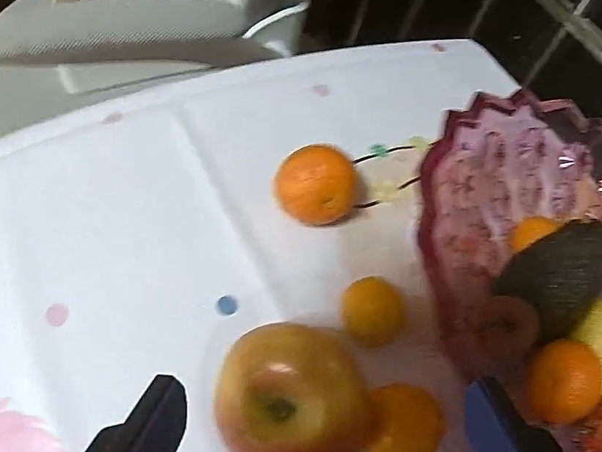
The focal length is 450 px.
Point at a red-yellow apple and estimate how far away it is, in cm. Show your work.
Position in the image: (295, 412)
Endpoints: (220, 431), (358, 373)
Span in the image = √((358 - 220)² + (431 - 373)²) = 150 px
Real span ≈ 5.9 cm
Depth = focal length · real span / span in the image = 450 · 5.9 / 150 = 17.7 cm
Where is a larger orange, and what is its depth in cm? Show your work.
Position in the image: (316, 180)
Endpoints: (308, 224), (322, 144)
Span in the image = √((322 - 308)² + (224 - 144)²) = 81 px
Real span ≈ 4.4 cm
Depth = focal length · real span / span in the image = 450 · 4.4 / 81 = 24.4 cm
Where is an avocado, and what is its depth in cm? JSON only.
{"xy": [561, 273], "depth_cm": 21.1}
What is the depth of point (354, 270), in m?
0.255
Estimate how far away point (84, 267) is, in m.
0.217
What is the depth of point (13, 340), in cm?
18.9
